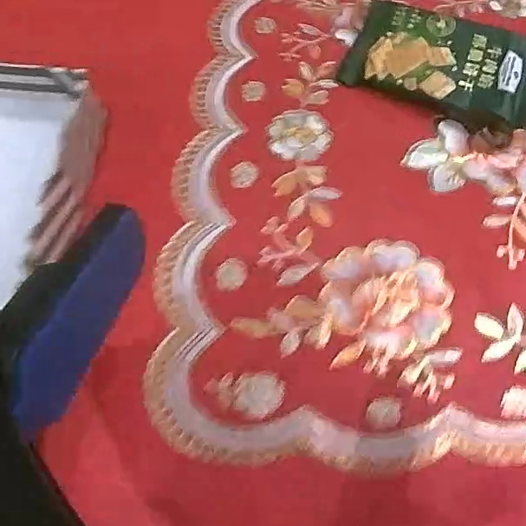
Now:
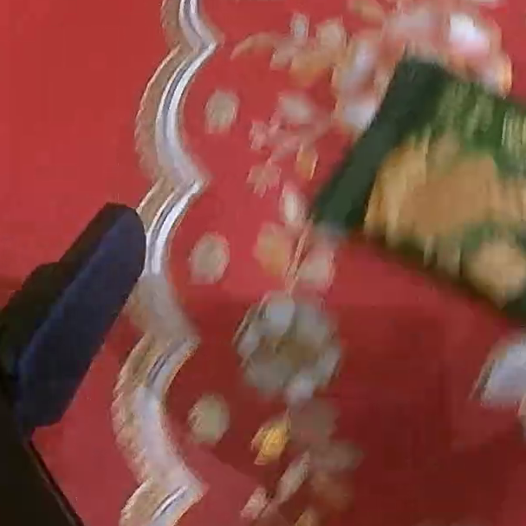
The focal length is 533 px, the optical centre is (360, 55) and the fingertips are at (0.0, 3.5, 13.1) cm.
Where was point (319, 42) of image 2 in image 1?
[322, 3]
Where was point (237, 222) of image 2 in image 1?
[272, 75]
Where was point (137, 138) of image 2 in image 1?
[209, 32]
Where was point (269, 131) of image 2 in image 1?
[292, 37]
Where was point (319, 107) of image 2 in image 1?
[321, 30]
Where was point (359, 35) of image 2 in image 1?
[344, 3]
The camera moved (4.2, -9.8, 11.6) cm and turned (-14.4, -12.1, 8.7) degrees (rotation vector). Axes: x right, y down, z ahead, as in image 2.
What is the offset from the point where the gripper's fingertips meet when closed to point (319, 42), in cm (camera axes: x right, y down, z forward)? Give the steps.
Match in image 1: (322, 3)
Lens distortion: small
With the camera's turn undone = (322, 3) rotated by (14.4, 12.1, -8.7) degrees = (418, -141)
Disparity in y = -141 - 42 = -183 px
Pixels from centre = -141 - 55 = -196 px
Depth = (focal length * move down - pixels from centre * move ahead) / disparity = (533 * (-9.8) - (-196) * 11.6) / (-183) = (-5223.4 - (-2273.6)) / (-183) = -2949.8 / (-183) = 16.1 cm
Right of the camera = (x - centre x) * depth / focal length = (319 - 360) * 16.1 / 533 = -1.2 cm
Down from the camera = (y - centre y) * depth / focal length = (42 - 55) * 16.1 / 533 = -0.4 cm
From the fingertips = (right, down, depth) - fingertips = (-1.2, -0.4, 16.1) - (0.0, 3.5, 13.1) = (-1.2, -3.9, 3.0) cm
Would closing now pinch that exact spot? no
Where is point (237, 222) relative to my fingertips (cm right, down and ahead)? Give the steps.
Match in image 1: (272, 75)
Lens distortion: large, but it mostly cancels out here
With the camera's turn undone = (272, 75) rotated by (14.4, 12.1, -8.7) degrees = (379, -55)
Disparity in y = -55 - 222 = -277 px
Pixels from centre = -55 - 55 = -110 px
Depth = (focal length * move down - pixels from centre * move ahead) / disparity = (533 * (-9.8) - (-110) * 11.6) / (-277) = (-5223.4 - (-1276)) / (-277) = -3947.4 / (-277) = 14.3 cm
Right of the camera ~ -3.4 cm
Down from the camera ~ 4.7 cm
From the fingertips = (right, down, depth) - fingertips = (-3.4, 4.7, 14.3) - (0.0, 3.5, 13.1) = (-3.4, 1.2, 1.2) cm
Would closing now pinch that exact spot? maybe
